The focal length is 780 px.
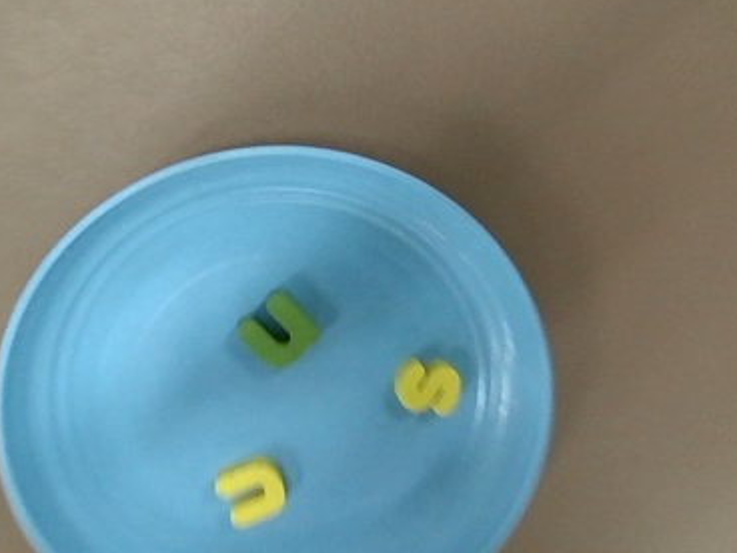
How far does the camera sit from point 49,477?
0.899ft

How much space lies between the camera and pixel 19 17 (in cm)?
25.3

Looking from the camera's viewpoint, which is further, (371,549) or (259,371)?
(371,549)

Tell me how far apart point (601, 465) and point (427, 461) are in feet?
0.257

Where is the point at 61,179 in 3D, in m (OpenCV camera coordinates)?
(-0.106, -0.033, 0.266)

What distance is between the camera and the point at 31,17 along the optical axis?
0.253 m

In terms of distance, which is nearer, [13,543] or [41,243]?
[41,243]

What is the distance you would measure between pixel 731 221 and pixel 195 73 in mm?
212

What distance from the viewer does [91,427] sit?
281mm

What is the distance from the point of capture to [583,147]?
0.293 metres

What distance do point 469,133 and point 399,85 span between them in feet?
0.102

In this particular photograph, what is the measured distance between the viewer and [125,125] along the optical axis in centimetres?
26.6

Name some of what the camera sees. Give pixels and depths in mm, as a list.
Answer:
- round medium-blue shallow plate (105, 435): 284 mm

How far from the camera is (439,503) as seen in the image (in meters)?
0.308

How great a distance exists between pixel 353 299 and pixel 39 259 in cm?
11.3

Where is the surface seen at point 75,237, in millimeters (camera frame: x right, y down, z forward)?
(-93, -12, 244)

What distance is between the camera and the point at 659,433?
327 millimetres

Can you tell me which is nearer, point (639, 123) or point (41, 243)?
point (41, 243)
